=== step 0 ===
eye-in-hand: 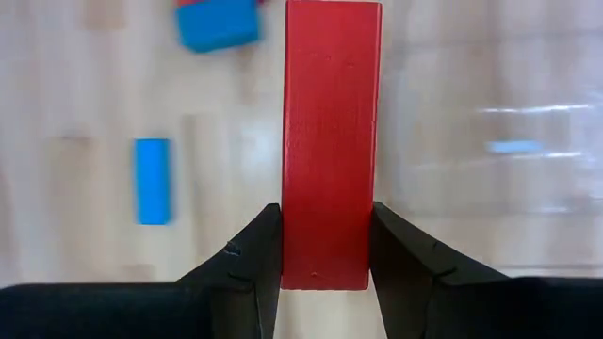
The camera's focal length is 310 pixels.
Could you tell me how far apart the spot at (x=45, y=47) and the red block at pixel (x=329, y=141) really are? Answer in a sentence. Measured point to point, the spot at (x=45, y=47) and the red block at pixel (x=329, y=141) are 30.7 cm apart.
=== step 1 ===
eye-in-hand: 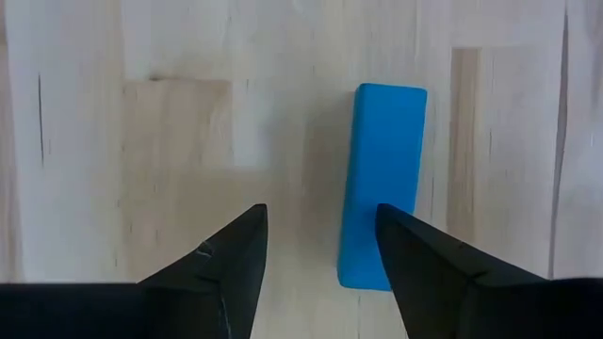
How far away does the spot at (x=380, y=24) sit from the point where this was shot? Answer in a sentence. The camera sees the spot at (x=380, y=24) at a depth of 11.7 cm.
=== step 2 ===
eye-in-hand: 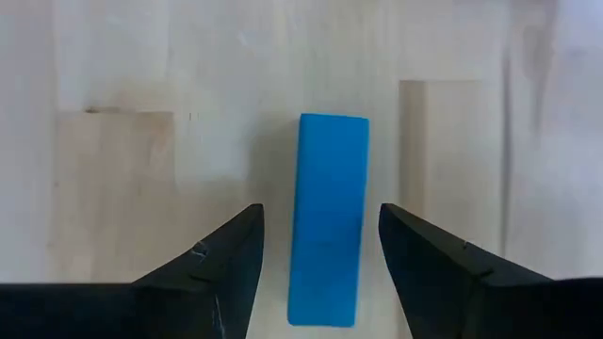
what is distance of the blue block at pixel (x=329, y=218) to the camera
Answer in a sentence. The blue block at pixel (x=329, y=218) has a depth from the camera of 10.3 cm.
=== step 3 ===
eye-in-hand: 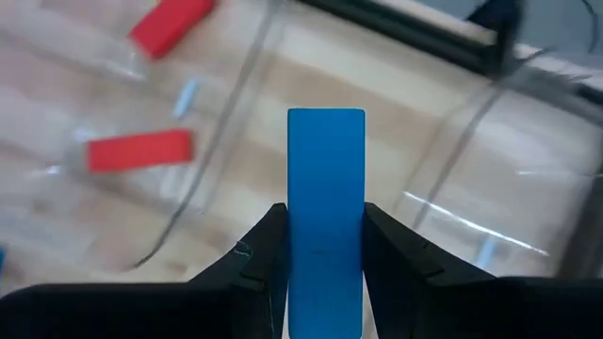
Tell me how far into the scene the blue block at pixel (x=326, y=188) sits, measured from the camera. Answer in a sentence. The blue block at pixel (x=326, y=188) sits 9.3 cm from the camera.
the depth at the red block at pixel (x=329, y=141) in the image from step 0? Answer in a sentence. The camera sees the red block at pixel (x=329, y=141) in the image from step 0 at a depth of 9.4 cm.
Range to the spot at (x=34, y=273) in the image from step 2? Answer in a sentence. From where the picture was taken, the spot at (x=34, y=273) in the image from step 2 is about 11.2 cm away.
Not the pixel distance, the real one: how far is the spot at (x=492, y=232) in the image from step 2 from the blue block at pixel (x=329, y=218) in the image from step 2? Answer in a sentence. The real-world distance between the spot at (x=492, y=232) in the image from step 2 and the blue block at pixel (x=329, y=218) in the image from step 2 is approximately 7.1 cm.
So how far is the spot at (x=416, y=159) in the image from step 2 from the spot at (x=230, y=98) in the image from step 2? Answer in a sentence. The distance separating the spot at (x=416, y=159) in the image from step 2 and the spot at (x=230, y=98) in the image from step 2 is roughly 7.5 cm.
